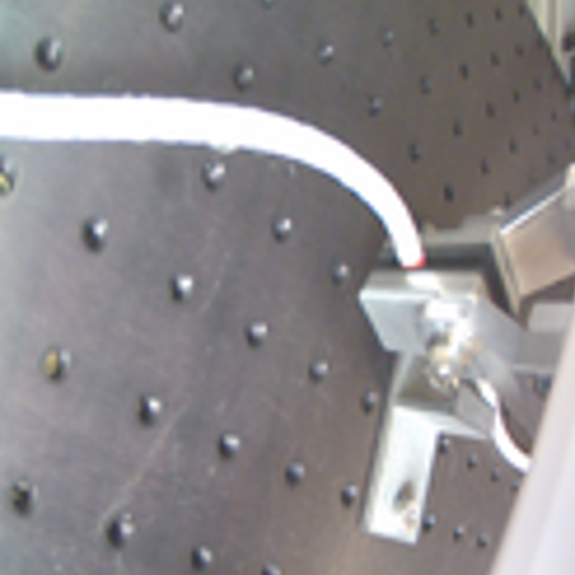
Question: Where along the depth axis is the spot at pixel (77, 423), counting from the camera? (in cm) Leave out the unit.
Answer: 10.6

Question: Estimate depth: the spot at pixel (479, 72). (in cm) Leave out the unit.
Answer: 21.9

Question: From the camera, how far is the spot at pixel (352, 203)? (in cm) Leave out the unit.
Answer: 16.2

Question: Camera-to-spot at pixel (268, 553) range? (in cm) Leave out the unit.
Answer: 13.8

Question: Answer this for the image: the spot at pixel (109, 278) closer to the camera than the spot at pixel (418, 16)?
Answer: Yes

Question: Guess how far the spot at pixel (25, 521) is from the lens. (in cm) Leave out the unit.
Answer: 9.7

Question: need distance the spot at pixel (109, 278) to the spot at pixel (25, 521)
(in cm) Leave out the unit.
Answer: 4.8

